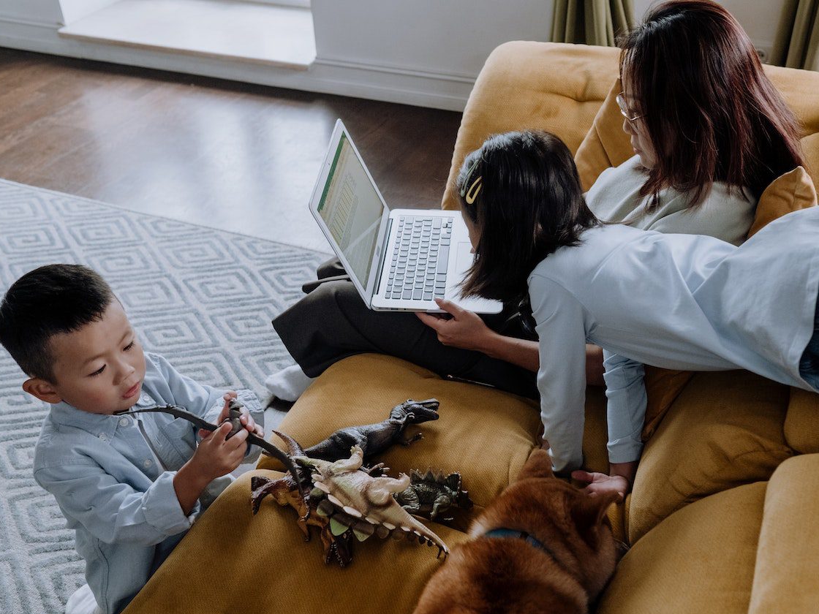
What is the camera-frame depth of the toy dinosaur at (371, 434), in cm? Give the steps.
Edge pixels: (308, 456), (437, 400)
Actual size across the line of sight ≈ 27.9 cm
Apparent size = sqrt((437 - 308)^2 + (456 - 400)^2) = 141 px
Focal length ≈ 740 px
Depth = focal length * actual size / apparent size = 740 * 27.9 / 141 = 146.4 cm
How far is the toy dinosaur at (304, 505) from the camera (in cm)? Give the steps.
Edge pixels: (341, 429), (341, 567)
Actual size across the line of sight ≈ 25.3 cm
Apparent size = 567 - 429 = 138 px
Depth = focal length * actual size / apparent size = 740 * 25.3 / 138 = 135.7 cm
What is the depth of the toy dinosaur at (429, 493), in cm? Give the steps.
Edge pixels: (394, 498), (470, 498)
Actual size across the line of sight ≈ 14.3 cm
Apparent size = 470 - 394 = 76 px
Depth = focal length * actual size / apparent size = 740 * 14.3 / 76 = 139.2 cm
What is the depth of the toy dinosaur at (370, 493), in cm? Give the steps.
Edge pixels: (293, 456), (448, 548)
Actual size across the line of sight ≈ 31.6 cm
Apparent size = sqrt((448 - 293)^2 + (548 - 456)^2) = 180 px
Depth = focal length * actual size / apparent size = 740 * 31.6 / 180 = 129.9 cm
